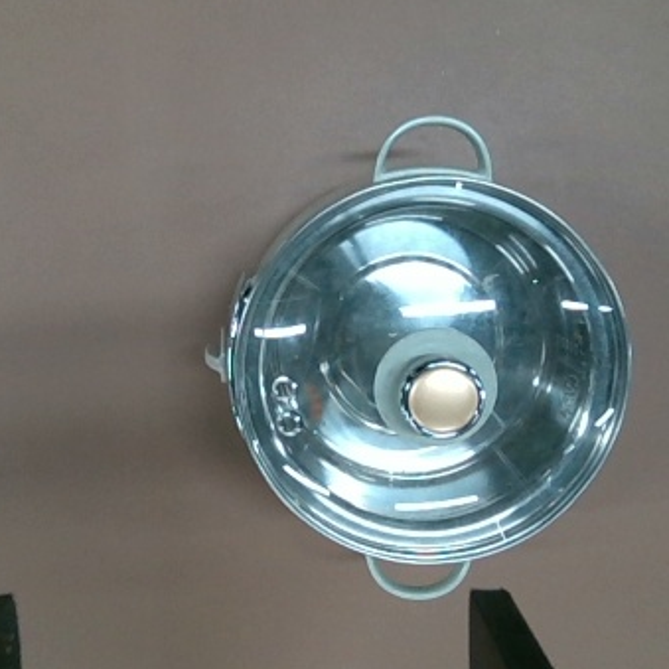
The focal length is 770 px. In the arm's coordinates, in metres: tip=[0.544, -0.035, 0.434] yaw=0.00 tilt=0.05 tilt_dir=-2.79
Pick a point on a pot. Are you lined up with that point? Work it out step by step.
Pot: at (423, 358)
Going straight down, the gripper lands at: (301, 338)
Gap right in the picture ≈ 0.070 m
Gap up in the picture ≈ 0.007 m (measured parallel to the ground, though from here the point appears below the landing spot)
Picture right, in the arm's axes = (cos(yaw), sin(yaw)) = (cos(0.00), sin(0.00)) = (1.000, 0.000)
Picture up, in the arm's axes = (-sin(yaw), cos(yaw)) = (0.000, 1.000)
Move = gap right × picture right + gap up × picture up = 0.070 × (1.000, 0.000) + 0.007 × (0.000, 1.000) = (0.070, 0.007) m
Target = tip + move = (0.544, -0.035) + (0.070, 0.007) = (0.614, -0.028) m
Distance to move = √(0.070² + 0.007²) = 0.070 m
Lined up (within 0.02 m)? 0.070 ≥ 0.02, so no
